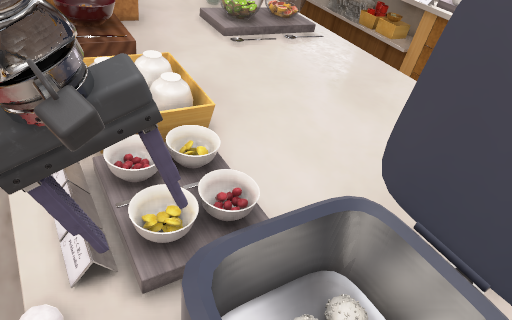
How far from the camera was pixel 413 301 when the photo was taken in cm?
55.0

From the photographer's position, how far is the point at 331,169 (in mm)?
970

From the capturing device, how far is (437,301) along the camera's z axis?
515 millimetres

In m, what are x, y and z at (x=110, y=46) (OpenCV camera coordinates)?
(-0.478, -0.373, 1.201)

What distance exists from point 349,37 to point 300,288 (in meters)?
3.410

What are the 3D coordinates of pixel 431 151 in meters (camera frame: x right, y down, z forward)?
(0.247, -0.012, 0.514)

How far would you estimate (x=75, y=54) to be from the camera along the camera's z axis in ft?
0.805

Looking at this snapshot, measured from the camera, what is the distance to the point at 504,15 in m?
0.414

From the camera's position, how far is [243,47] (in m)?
1.543

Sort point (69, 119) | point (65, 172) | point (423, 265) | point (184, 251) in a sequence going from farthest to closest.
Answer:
point (65, 172)
point (184, 251)
point (423, 265)
point (69, 119)

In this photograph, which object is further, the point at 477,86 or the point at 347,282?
the point at 347,282

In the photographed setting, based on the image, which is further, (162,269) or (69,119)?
(162,269)

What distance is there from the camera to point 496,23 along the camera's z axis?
16.60 inches

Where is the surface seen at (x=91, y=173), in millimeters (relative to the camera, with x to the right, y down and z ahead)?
(-365, 30, 812)

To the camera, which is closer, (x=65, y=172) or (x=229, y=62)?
(x=65, y=172)

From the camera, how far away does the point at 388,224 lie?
0.561 meters

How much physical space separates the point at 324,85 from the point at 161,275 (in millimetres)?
997

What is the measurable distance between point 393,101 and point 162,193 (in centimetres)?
100.7

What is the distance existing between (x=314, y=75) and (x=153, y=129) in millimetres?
1200

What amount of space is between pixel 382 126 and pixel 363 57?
2.013 feet

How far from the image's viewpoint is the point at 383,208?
575 mm

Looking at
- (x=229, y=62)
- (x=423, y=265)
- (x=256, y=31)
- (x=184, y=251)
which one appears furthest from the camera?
(x=256, y=31)

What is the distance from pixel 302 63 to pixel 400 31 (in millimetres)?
2153
